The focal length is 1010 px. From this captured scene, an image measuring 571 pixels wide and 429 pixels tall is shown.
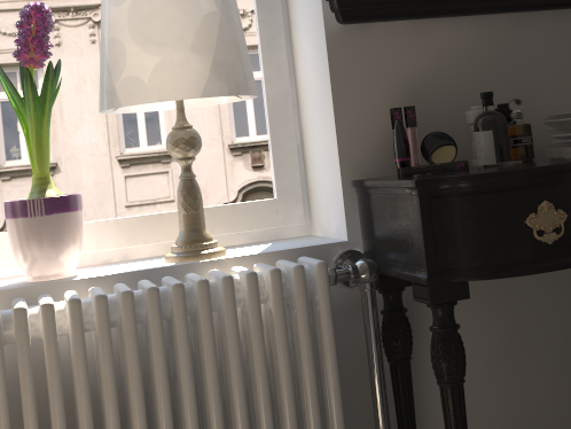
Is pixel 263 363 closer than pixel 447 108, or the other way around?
pixel 263 363

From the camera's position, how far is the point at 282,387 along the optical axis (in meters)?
2.00

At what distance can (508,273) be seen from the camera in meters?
1.84

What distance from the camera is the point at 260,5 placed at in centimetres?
238

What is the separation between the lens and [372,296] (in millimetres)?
2099

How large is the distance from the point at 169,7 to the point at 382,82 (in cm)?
50

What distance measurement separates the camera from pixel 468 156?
7.45 feet

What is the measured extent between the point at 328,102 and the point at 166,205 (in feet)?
1.48

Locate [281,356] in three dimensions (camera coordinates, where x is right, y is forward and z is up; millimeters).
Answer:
(-7, 1996, -270)

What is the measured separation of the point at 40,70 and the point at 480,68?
0.99 meters

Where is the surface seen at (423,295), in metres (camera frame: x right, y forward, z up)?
(0.26, 1.90, -0.15)

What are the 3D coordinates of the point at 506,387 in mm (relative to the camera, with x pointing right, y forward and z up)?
(497, 2309, -385)

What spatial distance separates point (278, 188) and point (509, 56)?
0.62 meters

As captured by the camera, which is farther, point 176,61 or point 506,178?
point 176,61

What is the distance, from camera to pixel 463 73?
2260mm

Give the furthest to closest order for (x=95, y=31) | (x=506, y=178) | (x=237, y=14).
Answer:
1. (x=95, y=31)
2. (x=237, y=14)
3. (x=506, y=178)

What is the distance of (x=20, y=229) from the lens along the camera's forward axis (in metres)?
2.06

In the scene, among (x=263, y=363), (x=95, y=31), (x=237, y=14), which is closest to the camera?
(x=263, y=363)

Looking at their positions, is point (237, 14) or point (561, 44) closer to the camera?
point (237, 14)

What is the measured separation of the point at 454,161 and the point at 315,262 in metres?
0.45

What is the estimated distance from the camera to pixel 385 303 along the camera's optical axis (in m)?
2.17

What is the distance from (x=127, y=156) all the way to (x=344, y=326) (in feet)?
2.04

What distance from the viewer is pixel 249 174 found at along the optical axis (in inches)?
94.3
